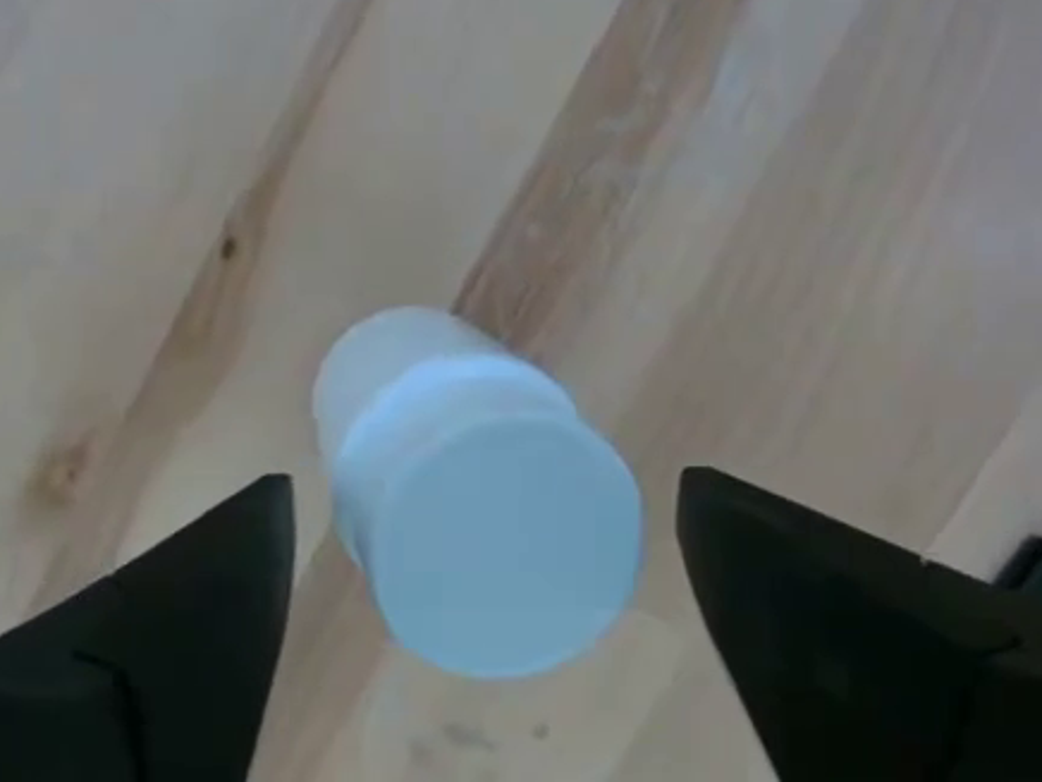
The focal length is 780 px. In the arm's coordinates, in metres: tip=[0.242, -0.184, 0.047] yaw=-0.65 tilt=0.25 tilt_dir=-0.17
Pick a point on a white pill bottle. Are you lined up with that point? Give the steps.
White pill bottle: at (474, 517)
Spot straight below the gripper: (481, 494)
Offset right in the image ≈ -0.007 m
Offset up in the image ≈ 0.006 m, ignoring height (the point only appears below the landing spot because of the viewpoint)
Image right, in the arm's axes = (cos(yaw), sin(yaw)) = (cos(-0.65), sin(-0.65)) = (0.796, -0.605)
Image up, in the arm's axes = (-sin(yaw), cos(yaw)) = (0.605, 0.796)
Move = offset right · image right + offset up · image up = -0.007 · (0.796, -0.605) + 0.006 · (0.605, 0.796) = (-0.002, 0.009) m
Goal = tip + move = (0.242, -0.184) + (-0.002, 0.009) = (0.240, -0.175) m
Distance to move = √((-0.002)² + 0.009²) = 0.009 m
Lined up (within 0.02 m)? 0.009 < 0.02, so yes
